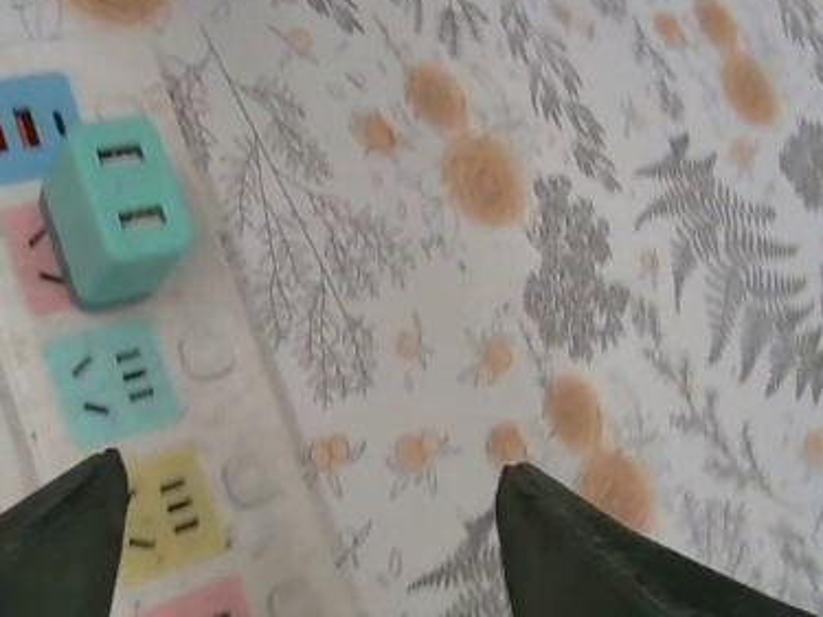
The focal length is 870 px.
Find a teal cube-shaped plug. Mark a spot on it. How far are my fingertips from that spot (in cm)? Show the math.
Where the fingertips would meet: pixel (310, 479), depth ≈ 14.9 cm
Teal cube-shaped plug: pixel (115, 207), depth ≈ 22.3 cm
Ahead = object depth − fingertip depth = 22.3 − 14.9 = 7.4 cm
Right of the fingertips ≈ -5.1 cm
Down from the fingertips ≈ -6.0 cm
Distance = √(ahead² + right² + down²) = √(7.4² + (-5.1)² + (-6.0)²) = 10.8 cm
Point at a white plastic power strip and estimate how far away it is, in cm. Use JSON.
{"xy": [299, 552], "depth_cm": 27.0}
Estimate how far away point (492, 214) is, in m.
0.37
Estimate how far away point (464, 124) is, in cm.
37.7
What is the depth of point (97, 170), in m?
0.22
